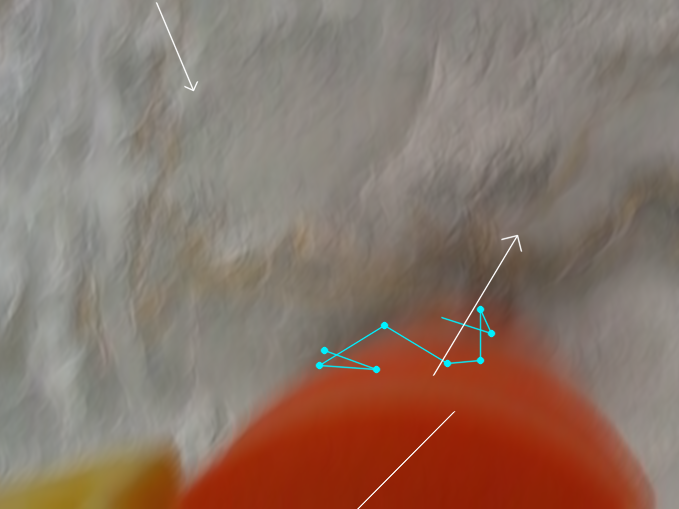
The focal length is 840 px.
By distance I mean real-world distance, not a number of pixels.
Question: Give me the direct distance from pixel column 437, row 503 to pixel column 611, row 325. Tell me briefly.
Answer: Approximately 0.11 m.

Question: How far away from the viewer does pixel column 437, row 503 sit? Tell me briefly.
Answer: Close to 0.07 m.

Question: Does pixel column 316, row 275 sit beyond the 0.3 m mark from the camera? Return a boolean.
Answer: false

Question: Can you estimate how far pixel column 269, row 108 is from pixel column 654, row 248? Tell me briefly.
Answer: My estimate is 0.09 m.

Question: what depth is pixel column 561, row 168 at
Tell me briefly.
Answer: Looks like 0.17 m.

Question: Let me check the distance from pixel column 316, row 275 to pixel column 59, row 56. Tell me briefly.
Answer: I get 0.07 m.

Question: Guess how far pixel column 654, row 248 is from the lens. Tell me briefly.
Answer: 0.17 m.

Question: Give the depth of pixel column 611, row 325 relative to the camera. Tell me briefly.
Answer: 0.17 m, roughly.

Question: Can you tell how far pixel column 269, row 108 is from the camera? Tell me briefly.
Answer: Approximately 0.18 m.

